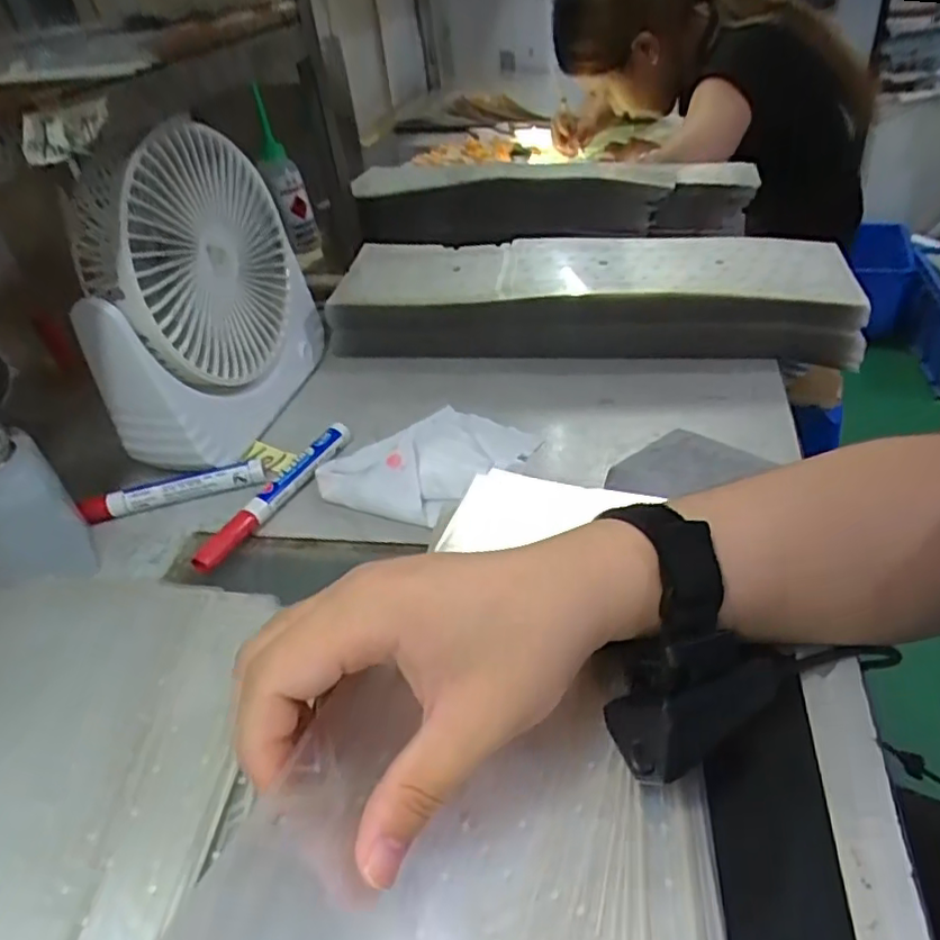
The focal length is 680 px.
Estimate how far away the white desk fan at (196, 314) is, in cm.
47.3
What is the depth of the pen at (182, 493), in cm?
45.3
